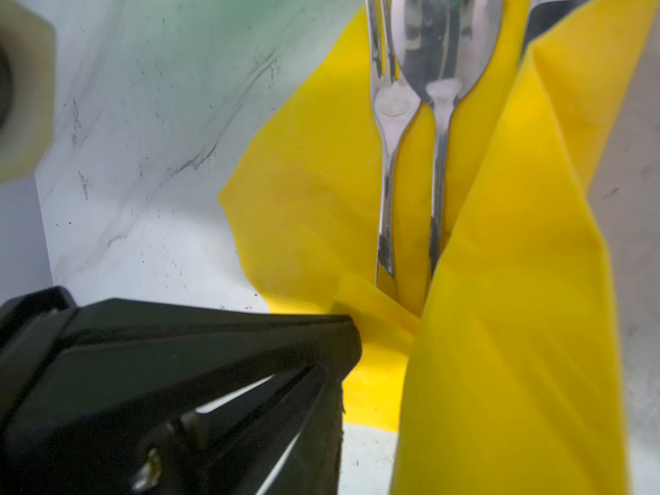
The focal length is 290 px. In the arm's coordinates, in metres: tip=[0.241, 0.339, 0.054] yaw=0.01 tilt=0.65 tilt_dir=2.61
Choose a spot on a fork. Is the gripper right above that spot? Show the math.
Fork: at (394, 101)
Where the gripper would land: (411, 344)
Gap right in the image ≈ -0.008 m
Gap up in the image ≈ 0.091 m
Image right, in the arm's axes = (cos(yaw), sin(yaw)) = (cos(0.01), sin(0.01)) = (1.000, 0.010)
Image up, in the arm's axes = (-sin(yaw), cos(yaw)) = (-0.010, 1.000)
Move = gap right × image right + gap up × image up = -0.008 × (1.000, 0.010) + 0.091 × (-0.010, 1.000) = (-0.009, 0.091) m
New position = tip + move = (0.241, 0.339) + (-0.009, 0.091) = (0.232, 0.430) m
Distance to move = √((-0.009)² + 0.091²) = 0.091 m
Lined up (within 0.02 m)? 0.091 ≥ 0.02, so no
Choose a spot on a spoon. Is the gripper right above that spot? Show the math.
Spoon: at (446, 11)
Where the gripper would land: (411, 344)
Gap right in the image ≈ 0.015 m
Gap up in the image ≈ 0.111 m
Image right, in the arm's axes = (cos(yaw), sin(yaw)) = (cos(0.01), sin(0.01)) = (1.000, 0.010)
Image up, in the arm's axes = (-sin(yaw), cos(yaw)) = (-0.010, 1.000)
Move = gap right × image right + gap up × image up = 0.015 × (1.000, 0.010) + 0.111 × (-0.010, 1.000) = (0.014, 0.111) m
New position = tip + move = (0.241, 0.339) + (0.014, 0.111) = (0.255, 0.450) m
Distance to move = √(0.014² + 0.111²) = 0.112 m
Lined up (within 0.02 m)? 0.112 ≥ 0.02, so no
